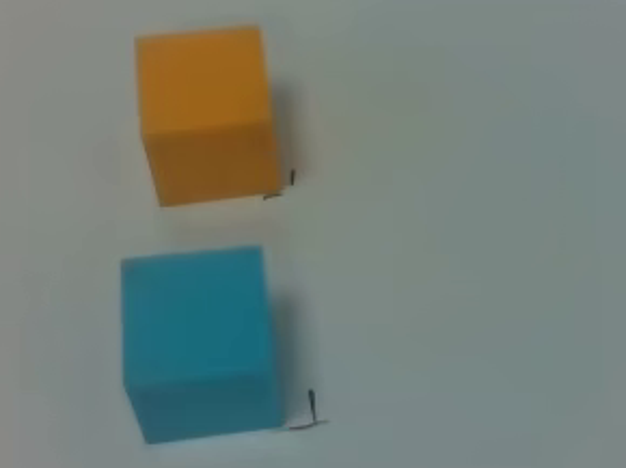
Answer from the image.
### Range to the loose blue cube at (199,343)? Reply in plain English.
I'd estimate 36.3 cm.

### depth from camera for the spot at (432,59)
Reply in plain English.
46.8 cm, roughly.

### Which would the camera see as farther away: the loose orange cube at (208,113) or the spot at (109,72)? Reply in plain English.
The spot at (109,72) lies farther out.

### need distance the loose blue cube at (199,343) to the loose orange cube at (208,113)
Reply in plain English.
My estimate is 8.0 cm.

### How distant is the spot at (216,391) from the spot at (432,59)? Reply in plain English.
That's roughly 16.3 cm.

### depth of the spot at (55,227)
Reply in plain English.
That's 43.5 cm.

### What depth would a depth sensor at the camera report for the spot at (219,380)? Reply in plain English.
It's 36.0 cm away.

